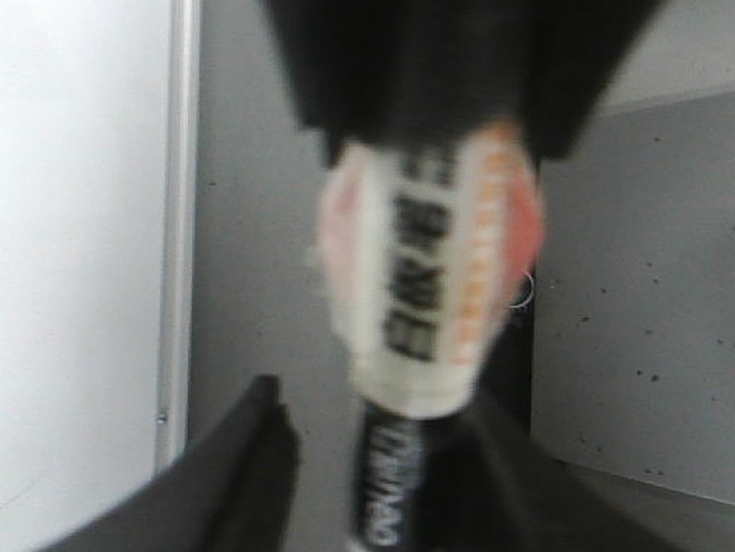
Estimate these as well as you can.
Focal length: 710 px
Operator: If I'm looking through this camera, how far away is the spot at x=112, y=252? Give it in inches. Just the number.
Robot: 12.8
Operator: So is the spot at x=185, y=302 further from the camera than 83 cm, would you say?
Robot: No.
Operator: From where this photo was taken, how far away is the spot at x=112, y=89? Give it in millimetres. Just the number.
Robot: 320
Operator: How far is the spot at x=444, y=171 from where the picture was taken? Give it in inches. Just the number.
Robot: 2.9
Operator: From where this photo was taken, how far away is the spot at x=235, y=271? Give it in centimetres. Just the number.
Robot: 102.7
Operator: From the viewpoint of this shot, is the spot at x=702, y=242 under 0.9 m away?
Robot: Yes.
